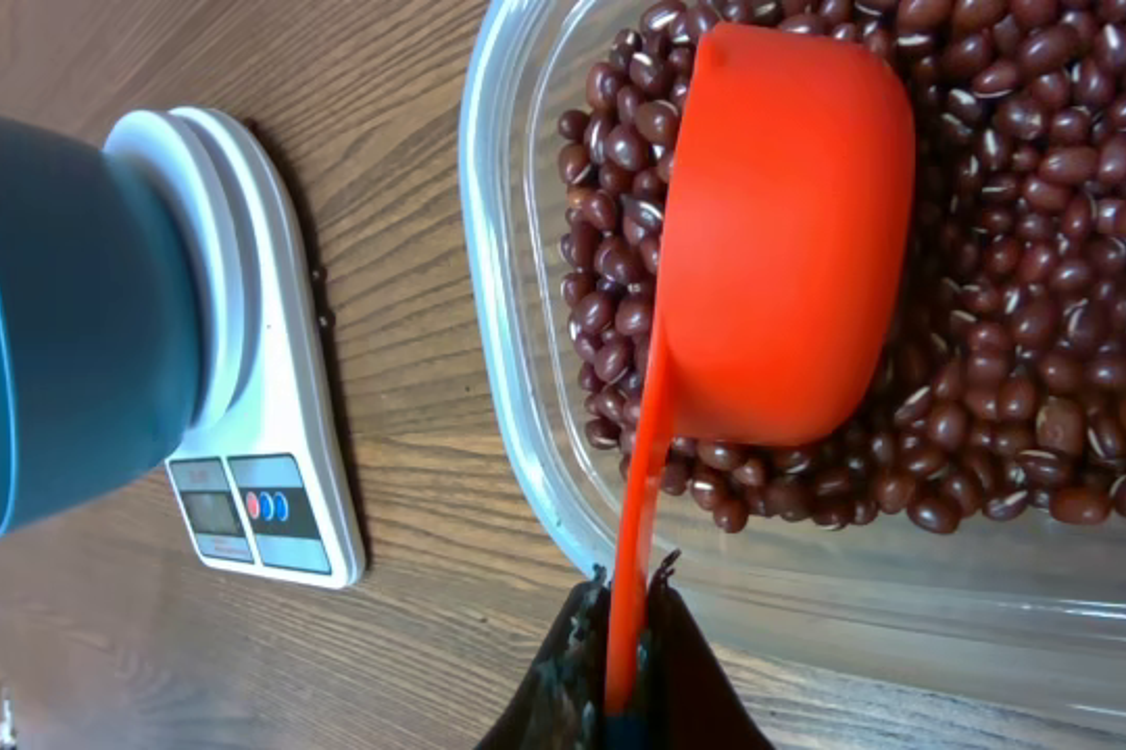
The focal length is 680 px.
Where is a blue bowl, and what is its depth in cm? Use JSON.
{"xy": [90, 309], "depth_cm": 22.9}
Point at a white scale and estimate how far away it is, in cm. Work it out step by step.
Pixel: (257, 476)
Opposite edges: (186, 110), (279, 578)
Size in pixels = sqrt((279 - 186)^2 + (578 - 110)^2) = 477 px
Physical size ≈ 21.0 cm
Distance from the camera = focal length * physical size / size in pixels = 680 * 21.0 / 477 = 29.9 cm
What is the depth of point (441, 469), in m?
0.256
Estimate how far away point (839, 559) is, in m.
0.166
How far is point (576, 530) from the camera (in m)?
0.116
